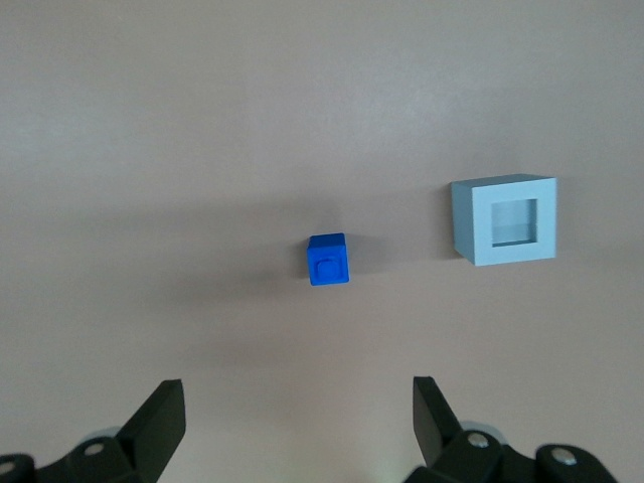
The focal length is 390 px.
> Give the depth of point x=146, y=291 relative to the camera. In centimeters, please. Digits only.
54.0
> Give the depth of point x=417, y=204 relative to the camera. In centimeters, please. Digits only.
50.4
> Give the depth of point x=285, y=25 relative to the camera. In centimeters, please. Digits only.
45.7
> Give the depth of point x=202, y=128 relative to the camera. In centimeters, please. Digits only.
48.6
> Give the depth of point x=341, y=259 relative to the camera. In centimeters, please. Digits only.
44.8
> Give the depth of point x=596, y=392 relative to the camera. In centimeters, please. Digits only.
56.5
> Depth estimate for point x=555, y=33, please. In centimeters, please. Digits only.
45.4
